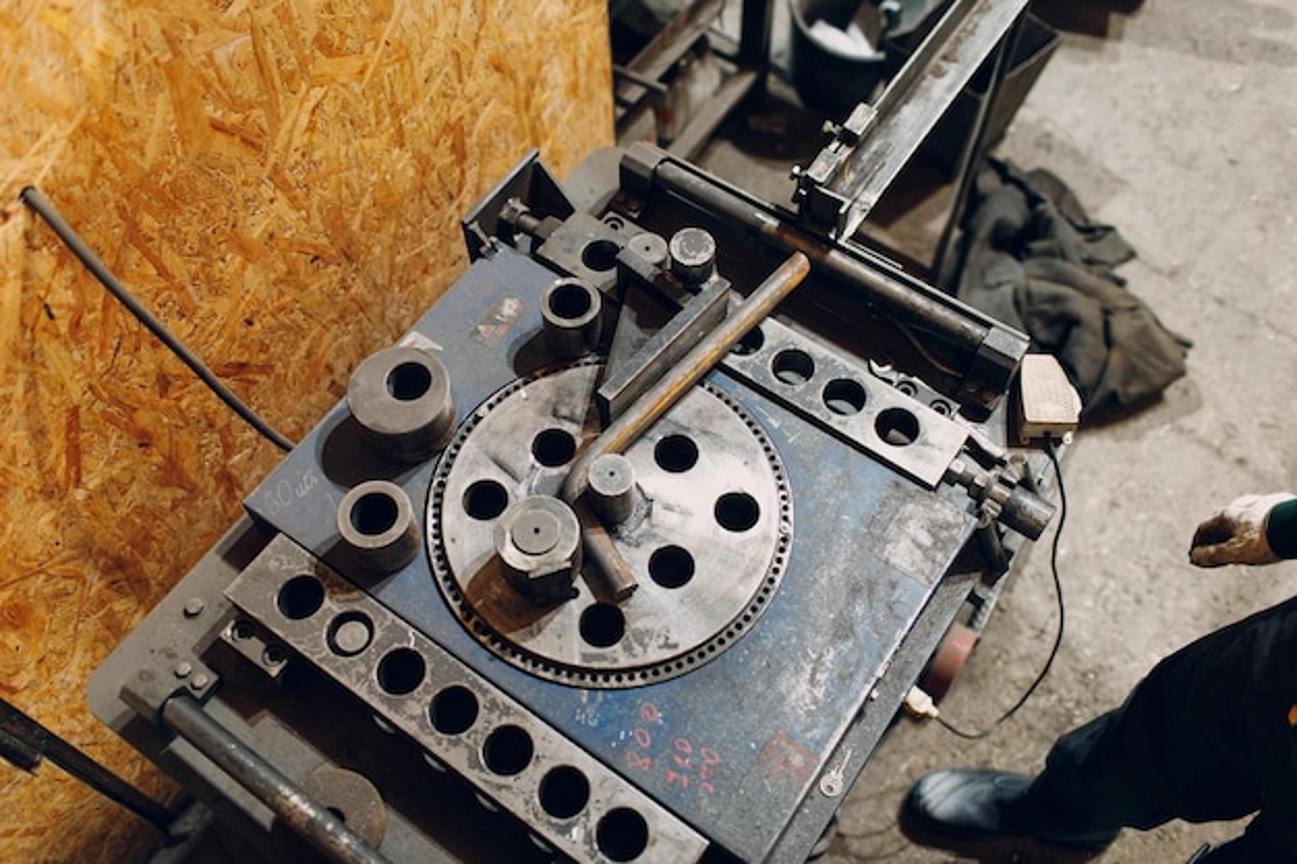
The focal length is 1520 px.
i need the depth for the dark cloth on floor @ (1063, 289)
Use metres. No need to be exact. Answer in a sentence.
=> That's 2.4 m.
Which one is more distant from the lens: the circular rotating plate or the black wire @ (1061, 612)? Answer in a sentence.
=> The black wire is deeper.
which is nearer, the black shoe or the spot at (693, 730)
Answer in a sentence.
=> The nearer one is the spot at (693, 730).
Quick one: depth of the steel tube @ (825, 260), in metres? No need to be exact. Tell me briefly.
=> Roughly 1.6 m.
distance from camera to the spot at (212, 15), in metres? No need to be exact. Tell me briefly.
=> 1.5 m.
What's the z-distance of the spot at (110, 318) from the camera, in metres? No need to be exact. Answer in a sentence.
=> The camera is 1.5 m from the spot at (110, 318).
Range to the spot at (738, 653), in metres? No need to be exact. Tell me briefly.
=> Approximately 1.4 m.
What is the Euclidean distance between the black wire @ (1061, 612) and the circular rotating plate @ (664, 541), in metres? No need to be exact. Answer in a sentence.
=> It comes to 0.7 m.
